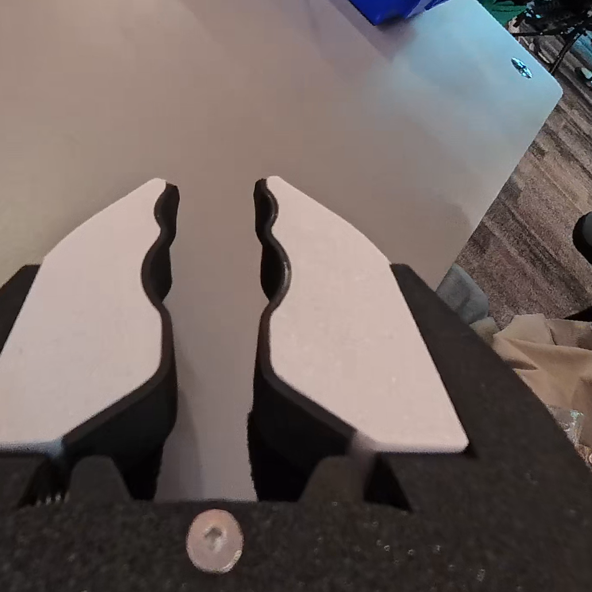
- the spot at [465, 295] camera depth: 45 cm
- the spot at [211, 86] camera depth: 27 cm
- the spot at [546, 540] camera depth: 6 cm
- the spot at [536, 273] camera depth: 187 cm
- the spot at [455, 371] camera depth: 8 cm
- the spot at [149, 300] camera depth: 8 cm
